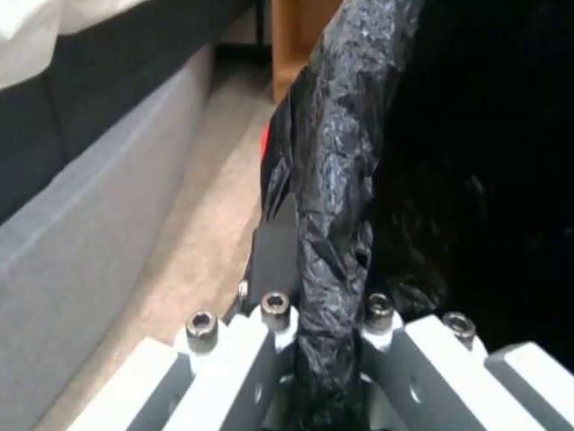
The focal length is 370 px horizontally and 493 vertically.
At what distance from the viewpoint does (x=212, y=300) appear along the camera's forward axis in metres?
0.545

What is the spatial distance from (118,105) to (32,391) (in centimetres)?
29.3

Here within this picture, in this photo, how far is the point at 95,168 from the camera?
0.448 metres

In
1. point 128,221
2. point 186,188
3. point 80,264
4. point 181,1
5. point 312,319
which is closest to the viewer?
point 312,319

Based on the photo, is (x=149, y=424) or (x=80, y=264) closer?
(x=149, y=424)

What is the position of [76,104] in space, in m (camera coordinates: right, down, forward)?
(-0.254, -0.100, 0.430)

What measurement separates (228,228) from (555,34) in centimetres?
55.7

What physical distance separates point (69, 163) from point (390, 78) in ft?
1.441

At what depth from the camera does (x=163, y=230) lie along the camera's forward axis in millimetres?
662

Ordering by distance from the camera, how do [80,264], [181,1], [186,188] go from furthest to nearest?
[186,188], [181,1], [80,264]

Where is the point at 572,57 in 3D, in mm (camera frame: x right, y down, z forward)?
(127, -53, 164)

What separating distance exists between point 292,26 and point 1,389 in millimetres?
987

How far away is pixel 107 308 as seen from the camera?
0.481 m

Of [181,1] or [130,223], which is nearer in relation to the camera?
[130,223]

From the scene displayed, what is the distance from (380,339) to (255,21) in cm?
130.0

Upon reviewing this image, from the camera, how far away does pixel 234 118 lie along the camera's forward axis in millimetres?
1001

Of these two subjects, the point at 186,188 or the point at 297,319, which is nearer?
the point at 297,319

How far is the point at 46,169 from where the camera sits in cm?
39.7

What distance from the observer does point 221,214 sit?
69.5cm

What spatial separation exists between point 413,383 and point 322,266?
0.099 feet

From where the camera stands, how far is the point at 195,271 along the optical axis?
588 mm

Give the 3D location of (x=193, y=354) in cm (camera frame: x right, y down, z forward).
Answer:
(-2.3, 2.6, 8.9)

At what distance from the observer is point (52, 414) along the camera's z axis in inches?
16.22
